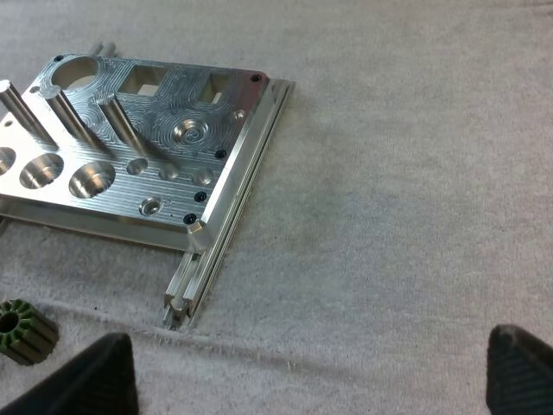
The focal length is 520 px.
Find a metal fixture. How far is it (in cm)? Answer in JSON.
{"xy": [152, 164], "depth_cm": 45.1}
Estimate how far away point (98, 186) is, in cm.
45.4
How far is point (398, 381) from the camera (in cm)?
37.2
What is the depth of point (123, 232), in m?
0.440
